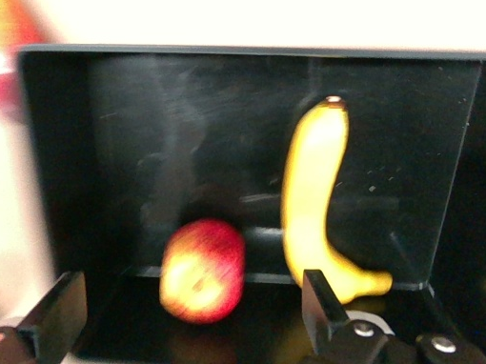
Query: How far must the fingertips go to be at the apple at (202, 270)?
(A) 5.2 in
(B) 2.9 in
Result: (A)
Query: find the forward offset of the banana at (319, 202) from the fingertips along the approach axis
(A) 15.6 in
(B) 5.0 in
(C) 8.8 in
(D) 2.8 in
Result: (B)
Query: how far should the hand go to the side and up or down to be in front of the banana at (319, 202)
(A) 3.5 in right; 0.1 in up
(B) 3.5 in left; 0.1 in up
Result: (A)
